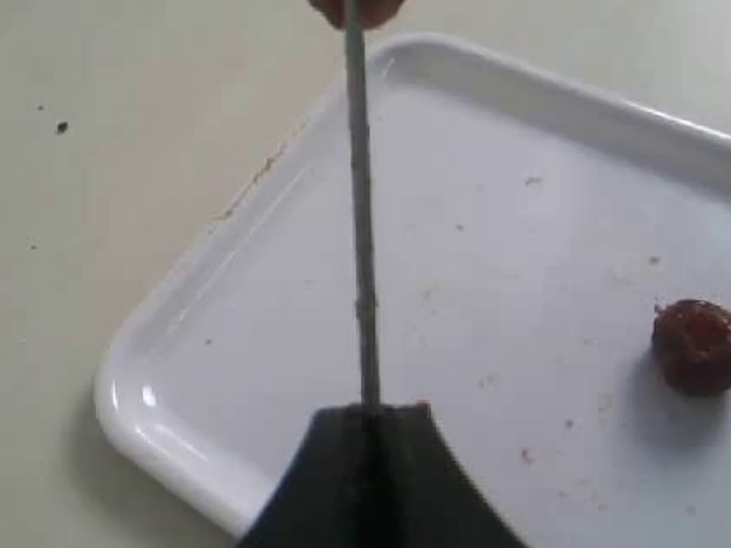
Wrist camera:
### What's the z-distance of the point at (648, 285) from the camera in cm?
Approx. 27.5 cm.

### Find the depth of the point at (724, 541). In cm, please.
Approx. 23.1 cm.

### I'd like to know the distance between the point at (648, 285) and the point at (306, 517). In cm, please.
Approx. 21.2 cm.

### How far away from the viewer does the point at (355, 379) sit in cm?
Approx. 27.0 cm.

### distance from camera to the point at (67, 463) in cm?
Approx. 26.8 cm.

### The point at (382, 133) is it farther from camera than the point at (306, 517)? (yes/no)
Yes.

